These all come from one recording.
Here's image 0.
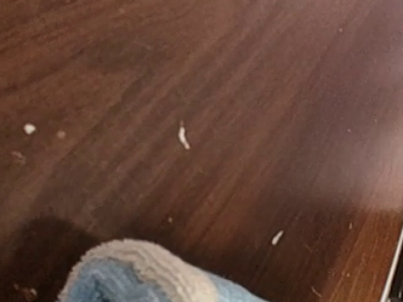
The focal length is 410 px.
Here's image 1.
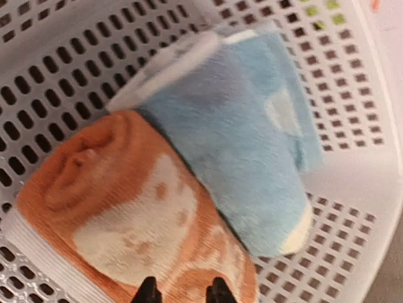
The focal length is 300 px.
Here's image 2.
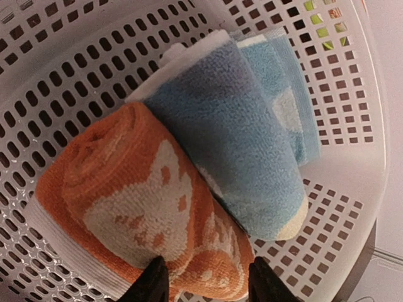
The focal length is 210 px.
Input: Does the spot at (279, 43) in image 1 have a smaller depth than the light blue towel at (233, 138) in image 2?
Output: no
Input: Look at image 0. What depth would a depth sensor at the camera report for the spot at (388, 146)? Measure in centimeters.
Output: 31.2 centimeters
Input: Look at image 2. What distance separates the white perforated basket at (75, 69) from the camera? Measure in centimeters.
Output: 10.5 centimeters
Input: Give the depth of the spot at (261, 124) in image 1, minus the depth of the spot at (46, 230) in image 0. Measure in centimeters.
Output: 6.3 centimeters
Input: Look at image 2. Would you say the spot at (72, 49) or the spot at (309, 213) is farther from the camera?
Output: the spot at (309, 213)
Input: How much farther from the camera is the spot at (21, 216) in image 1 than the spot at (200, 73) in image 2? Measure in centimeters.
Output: 2.1 centimeters
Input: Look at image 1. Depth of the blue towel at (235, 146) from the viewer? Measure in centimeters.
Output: 14.1 centimeters
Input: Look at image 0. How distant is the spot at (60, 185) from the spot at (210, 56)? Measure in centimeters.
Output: 6.6 centimeters
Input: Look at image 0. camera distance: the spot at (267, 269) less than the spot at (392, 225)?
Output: yes
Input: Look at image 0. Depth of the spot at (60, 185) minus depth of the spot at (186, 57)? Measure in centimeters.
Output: -3.3 centimeters
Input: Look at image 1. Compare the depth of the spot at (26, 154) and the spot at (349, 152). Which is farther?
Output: the spot at (349, 152)
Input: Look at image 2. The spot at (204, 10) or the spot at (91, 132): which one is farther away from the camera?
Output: the spot at (204, 10)
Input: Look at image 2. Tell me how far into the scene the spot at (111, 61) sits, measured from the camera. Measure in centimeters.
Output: 11.6 centimeters
